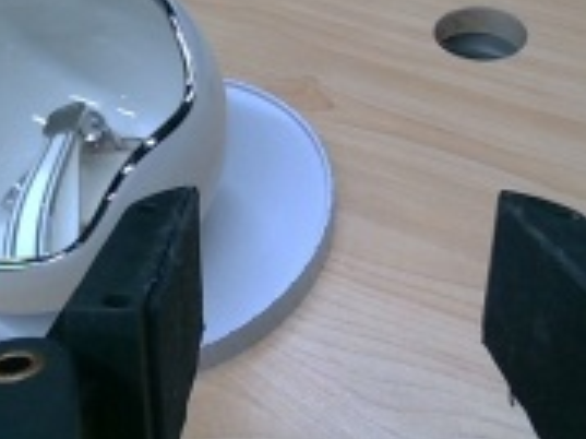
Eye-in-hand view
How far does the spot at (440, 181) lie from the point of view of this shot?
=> I'd say 0.321 m.
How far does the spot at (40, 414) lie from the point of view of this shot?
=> I'd say 0.062 m.
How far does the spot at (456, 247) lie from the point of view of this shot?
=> I'd say 0.295 m.
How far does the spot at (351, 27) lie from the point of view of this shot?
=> I'd say 0.401 m.
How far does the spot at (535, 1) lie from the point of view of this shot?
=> I'd say 0.406 m.
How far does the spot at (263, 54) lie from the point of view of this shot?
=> I'd say 0.392 m.
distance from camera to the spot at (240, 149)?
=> I'd say 0.323 m.
